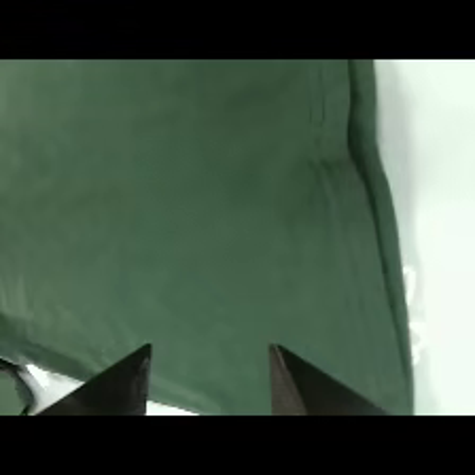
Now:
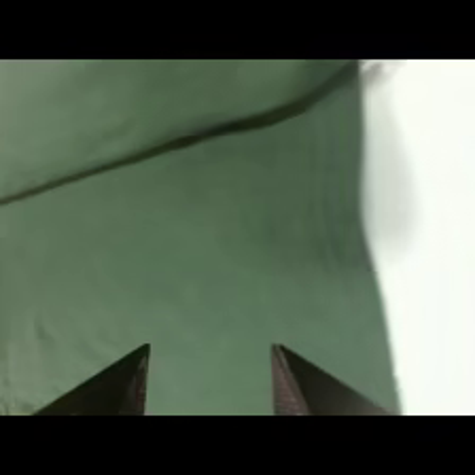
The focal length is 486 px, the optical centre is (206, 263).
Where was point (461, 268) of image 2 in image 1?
out of view
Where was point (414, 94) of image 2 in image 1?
out of view
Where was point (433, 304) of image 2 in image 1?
out of view
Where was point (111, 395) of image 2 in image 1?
on the gripper
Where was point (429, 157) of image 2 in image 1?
out of view
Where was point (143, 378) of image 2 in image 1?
on the gripper
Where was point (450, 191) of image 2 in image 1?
out of view
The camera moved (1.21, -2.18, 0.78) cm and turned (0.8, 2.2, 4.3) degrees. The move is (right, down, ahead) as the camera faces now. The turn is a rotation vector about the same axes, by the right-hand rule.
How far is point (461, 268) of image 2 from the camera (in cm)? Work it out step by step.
In image 1: out of view, so can't triangulate
Depth ≈ 18.1 cm
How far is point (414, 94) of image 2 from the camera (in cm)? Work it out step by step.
In image 1: out of view, so can't triangulate
Depth ≈ 17.3 cm
